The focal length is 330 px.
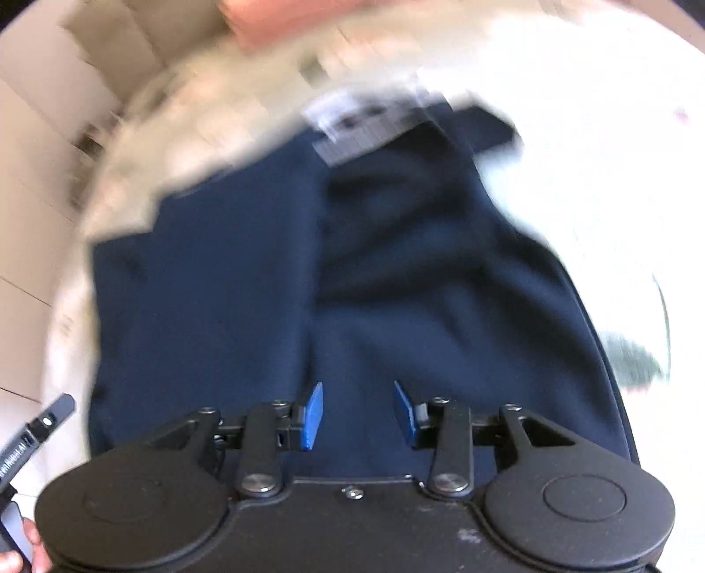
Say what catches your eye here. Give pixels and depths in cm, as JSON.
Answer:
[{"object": "garment", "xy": [352, 273], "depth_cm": 24.9}]

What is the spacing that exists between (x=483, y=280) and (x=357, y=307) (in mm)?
91

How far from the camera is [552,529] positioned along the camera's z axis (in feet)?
0.129

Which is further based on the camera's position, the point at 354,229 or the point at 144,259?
the point at 144,259

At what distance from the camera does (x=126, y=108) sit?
42.82 inches

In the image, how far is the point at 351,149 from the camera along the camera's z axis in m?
0.307

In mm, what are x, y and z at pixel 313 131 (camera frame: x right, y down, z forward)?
(-51, -200, 335)

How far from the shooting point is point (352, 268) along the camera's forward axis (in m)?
0.251

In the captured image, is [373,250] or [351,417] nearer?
[351,417]

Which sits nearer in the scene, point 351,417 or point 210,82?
point 351,417

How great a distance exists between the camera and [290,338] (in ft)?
0.791

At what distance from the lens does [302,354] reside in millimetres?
234

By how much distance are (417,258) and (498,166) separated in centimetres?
13.2

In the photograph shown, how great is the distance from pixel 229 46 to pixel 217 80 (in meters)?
0.359

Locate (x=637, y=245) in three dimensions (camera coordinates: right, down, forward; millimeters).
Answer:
(232, -52, 196)

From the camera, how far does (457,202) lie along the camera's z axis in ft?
0.786

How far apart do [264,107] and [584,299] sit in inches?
20.46

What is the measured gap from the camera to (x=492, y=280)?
0.696 ft
